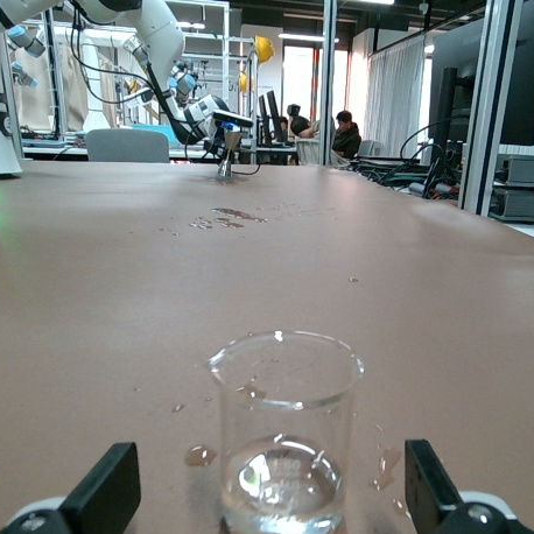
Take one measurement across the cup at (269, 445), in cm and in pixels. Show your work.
Physical size: about 6.0 cm
Opposite edges: (220, 450), (349, 438)
Apparent size = sqrt((349 - 220)^2 + (450 - 438)^2) = 130 px
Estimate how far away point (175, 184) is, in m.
1.073
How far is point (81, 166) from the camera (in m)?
1.467
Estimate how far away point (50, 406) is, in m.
0.224
